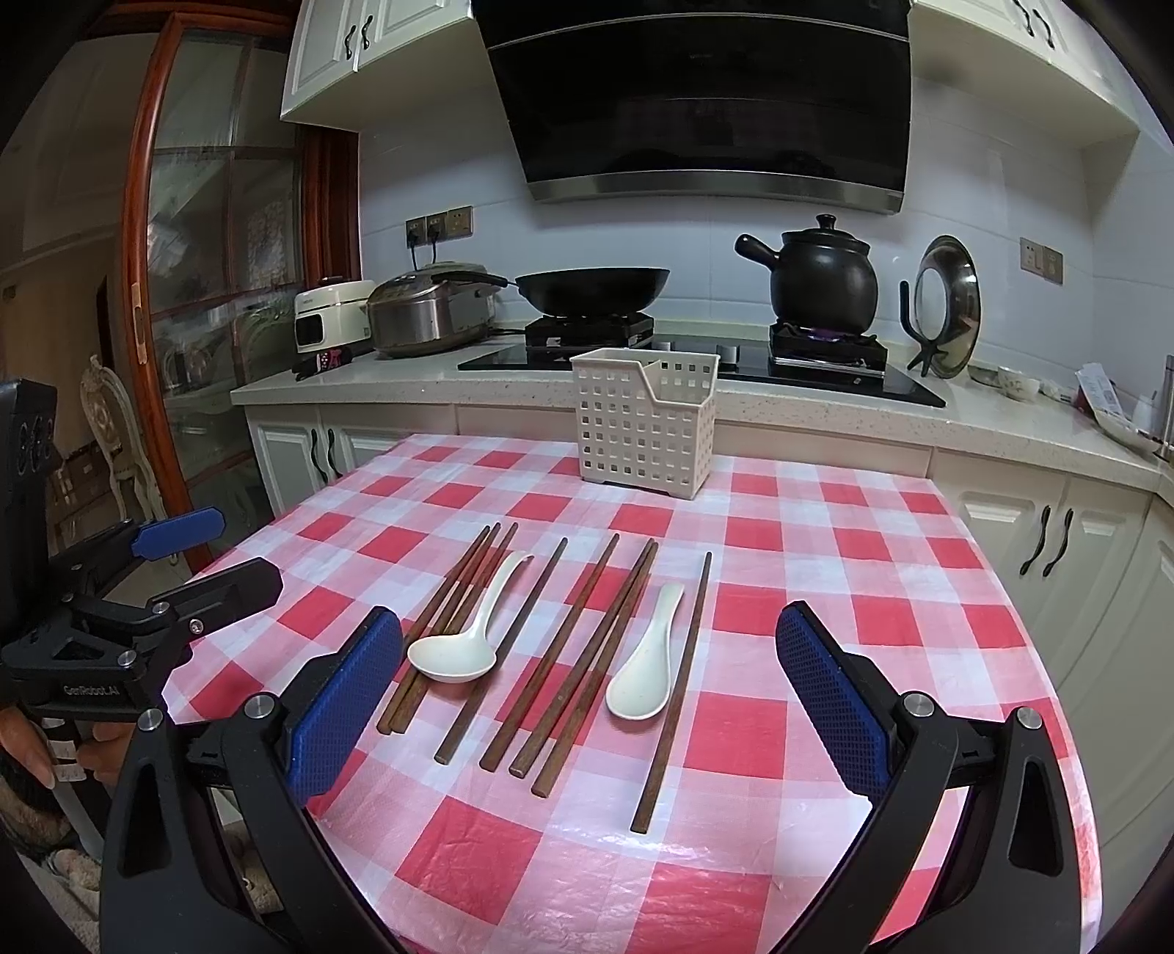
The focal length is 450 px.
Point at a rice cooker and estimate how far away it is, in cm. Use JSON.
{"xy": [328, 316], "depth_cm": 103.3}
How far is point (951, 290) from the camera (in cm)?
61.1
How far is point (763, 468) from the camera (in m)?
0.556
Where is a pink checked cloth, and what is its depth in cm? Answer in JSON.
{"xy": [467, 862], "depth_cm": 15.5}
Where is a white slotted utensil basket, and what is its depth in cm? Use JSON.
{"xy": [646, 405], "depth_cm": 46.3}
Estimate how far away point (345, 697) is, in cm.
7.8
